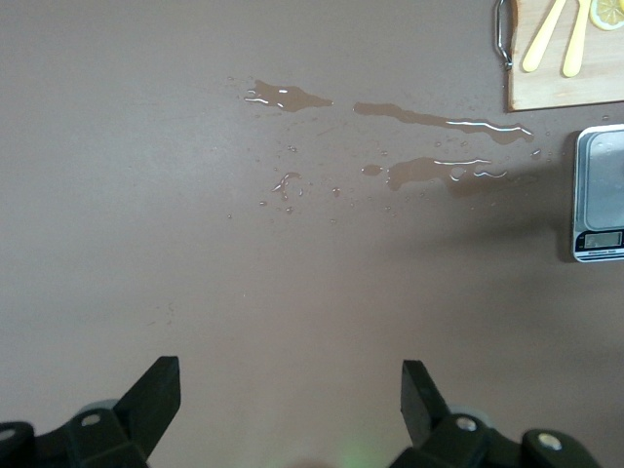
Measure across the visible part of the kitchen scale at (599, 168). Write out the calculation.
True span ≈ 20.1 cm
Opposite edges: (598, 127), (598, 260)
Span in pixels = 260 − 127 = 133 px
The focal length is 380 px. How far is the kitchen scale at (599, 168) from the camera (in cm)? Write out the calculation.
Distance = focal length × true span / span in pixels = 380 × 20.1 / 133 = 57.4 cm
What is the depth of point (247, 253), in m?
0.615
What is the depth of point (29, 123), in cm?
57.9
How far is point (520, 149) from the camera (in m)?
0.571
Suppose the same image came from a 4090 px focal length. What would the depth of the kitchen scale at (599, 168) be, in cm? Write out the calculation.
Distance = focal length × true span / span in pixels = 4090 × 20.1 / 133 = 618.1 cm
